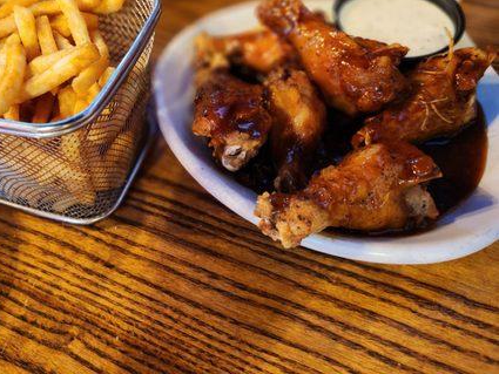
From the camera, how far is the glazed chicken wing located at <356, 196> in centimeters? Number only. Answer: 30.0
How much further from the lens than point <26, 14> is the white dipping sauce located at <398, 21> in centimeters? Number only. Answer: 7.3
So how far away from us is point <302, 115> in this picture in centimeters? Number only. Answer: 34.0
depth from camera for point <439, 80>
Answer in centimeters. Number only. Answer: 33.3
what is distance of point <234, 296> to the camera
Answer in centimeters. Number only. Answer: 31.8
